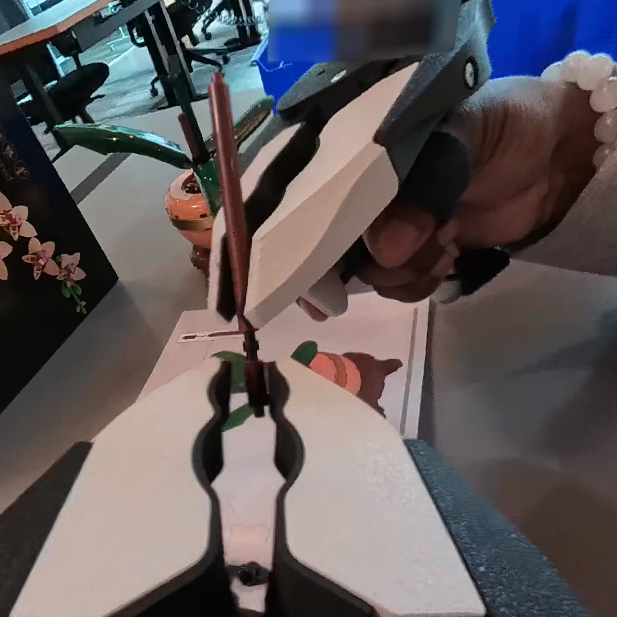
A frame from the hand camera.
Q: how far between the grey table at pixel 536,381 and the long reddish-brown stem rod at pixel 229,198
(A) 19 cm
(B) 10 cm
(C) 70 cm
(D) 36 cm
A: (A)
Q: Tell me whether the long reddish-brown stem rod at pixel 229,198 is closer to the camera than the grey table at pixel 536,381.
(A) No
(B) Yes
A: (B)
Q: Is the separation between the open instruction booklet at pixel 353,338 and the camera under 10 cm?
(A) Yes
(B) No
A: (B)
Q: depth of the spot at pixel 160,336
(A) 17 cm
(B) 71 cm
(C) 145 cm
(D) 35 cm
A: (D)
Q: From the spot at pixel 604,58, how far is the open instruction booklet at pixel 353,338?
(A) 10 cm
(B) 16 cm
A: (B)
Q: What is the depth value of the spot at pixel 50,62?
(A) 280 cm
(B) 411 cm
A: (A)
Q: From the camera's viewpoint, is the spot at pixel 90,39 closer in than the spot at pixel 604,58?
(A) No
(B) Yes
A: (A)
